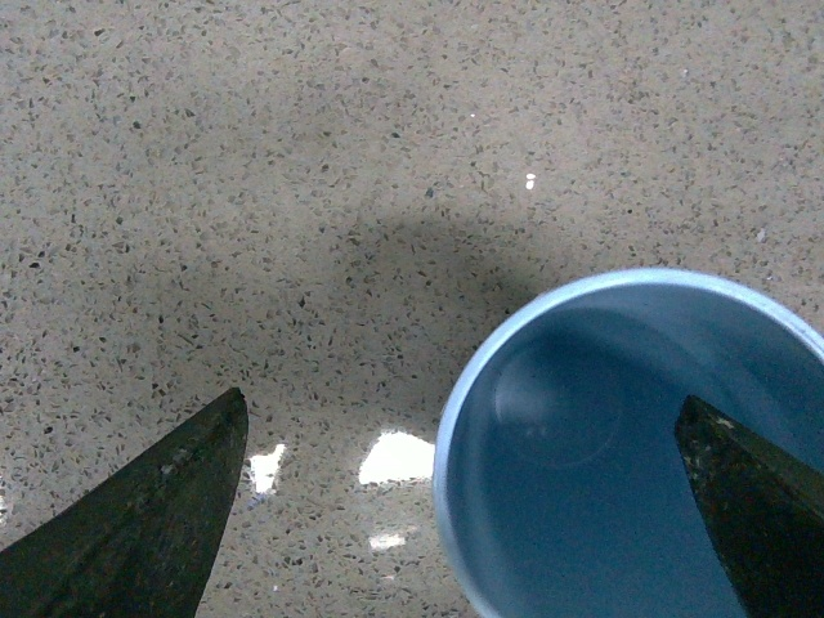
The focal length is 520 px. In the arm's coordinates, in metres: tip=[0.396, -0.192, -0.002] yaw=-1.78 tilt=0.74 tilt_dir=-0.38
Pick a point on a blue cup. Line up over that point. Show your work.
Blue cup: pixel (605, 395)
Where the gripper would land: (456, 425)
Gap right in the picture ≈ 0.072 m
Gap up in the picture ≈ 0.010 m
Picture right, in the arm's axes = (cos(yaw), sin(yaw)) = (cos(-1.78), sin(-1.78)) = (-0.208, -0.978)
Picture up, in the arm's axes = (-sin(yaw), cos(yaw)) = (0.978, -0.208)
Move = gap right × picture right + gap up × picture up = 0.072 × (-0.208, -0.978) + 0.010 × (0.978, -0.208) = (-0.005, -0.072) m
Target = tip + move = (0.396, -0.192) + (-0.005, -0.072) = (0.391, -0.264) m
Length of the move = √((-0.005)² + (-0.072)²) = 0.072 m
Lined up before moving (within 0.02 m)? 0.072 ≥ 0.02, so no
